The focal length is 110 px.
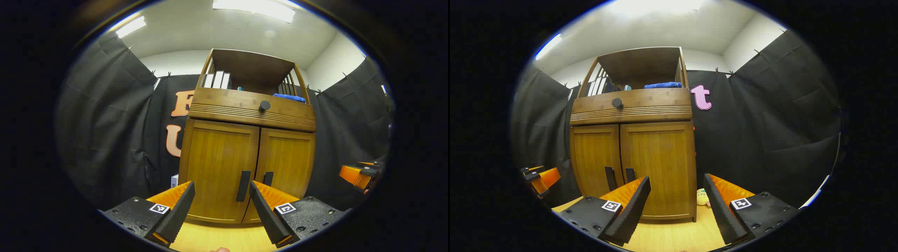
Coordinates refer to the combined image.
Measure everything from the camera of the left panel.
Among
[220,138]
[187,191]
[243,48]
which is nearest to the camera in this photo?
[187,191]

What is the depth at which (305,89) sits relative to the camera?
455mm

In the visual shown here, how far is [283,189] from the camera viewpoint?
0.342 m

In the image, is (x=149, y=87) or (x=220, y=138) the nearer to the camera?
(x=220, y=138)

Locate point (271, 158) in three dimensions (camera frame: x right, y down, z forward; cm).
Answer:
(17.8, 13.2, 37.5)

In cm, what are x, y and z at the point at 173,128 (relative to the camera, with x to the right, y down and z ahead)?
(-45.9, 1.0, 95.5)

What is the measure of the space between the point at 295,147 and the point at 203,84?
0.570 metres

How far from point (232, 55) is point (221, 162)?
2.460 feet

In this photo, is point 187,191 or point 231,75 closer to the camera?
point 187,191

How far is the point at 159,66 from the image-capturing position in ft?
5.148

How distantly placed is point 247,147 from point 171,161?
2.723 feet

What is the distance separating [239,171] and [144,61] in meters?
2.928

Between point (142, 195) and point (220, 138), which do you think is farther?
point (142, 195)

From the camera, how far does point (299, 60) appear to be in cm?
147.6

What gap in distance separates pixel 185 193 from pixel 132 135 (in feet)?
3.279

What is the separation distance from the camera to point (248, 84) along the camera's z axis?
0.873 meters

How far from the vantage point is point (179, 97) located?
3.306ft

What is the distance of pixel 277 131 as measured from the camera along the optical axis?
15.50 inches

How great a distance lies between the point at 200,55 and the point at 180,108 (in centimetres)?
139.0

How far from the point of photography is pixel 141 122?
2.819 ft

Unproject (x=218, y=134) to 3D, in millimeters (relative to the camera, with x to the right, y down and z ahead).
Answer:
(-18, 28, 399)

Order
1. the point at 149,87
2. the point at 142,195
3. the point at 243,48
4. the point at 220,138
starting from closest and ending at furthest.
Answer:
the point at 220,138 < the point at 142,195 < the point at 149,87 < the point at 243,48

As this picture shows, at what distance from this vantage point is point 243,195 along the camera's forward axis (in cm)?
32.7
